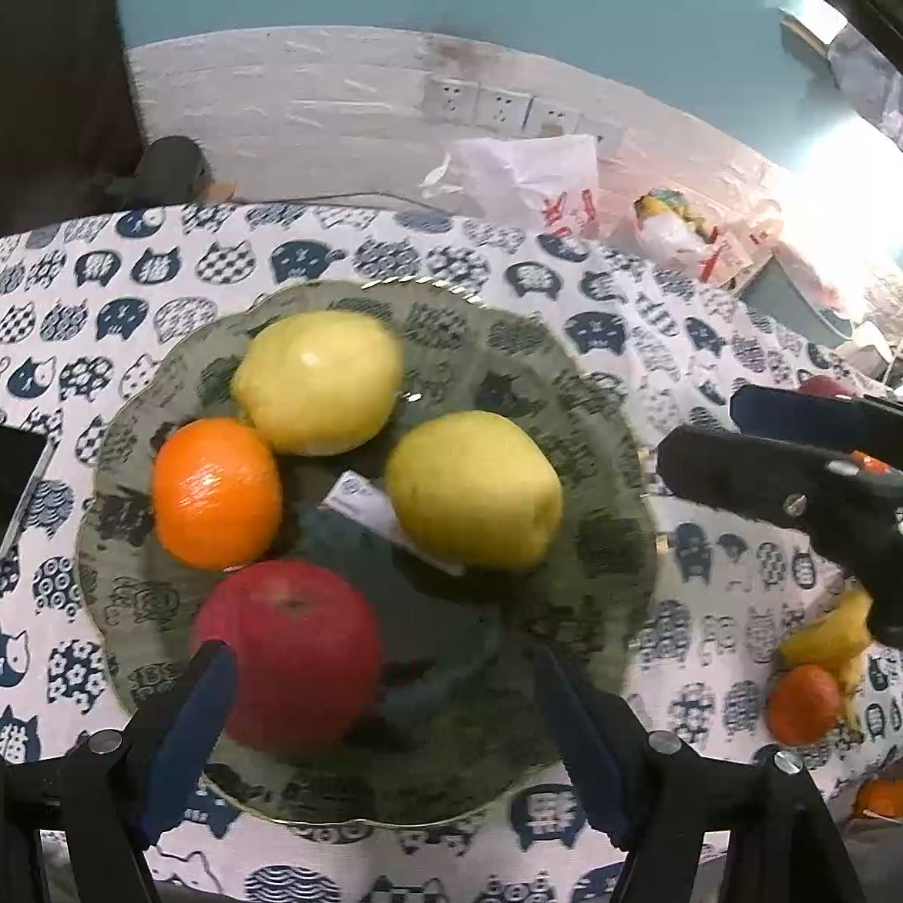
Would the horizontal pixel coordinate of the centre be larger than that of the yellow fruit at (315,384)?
Yes.
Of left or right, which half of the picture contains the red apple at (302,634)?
Left.
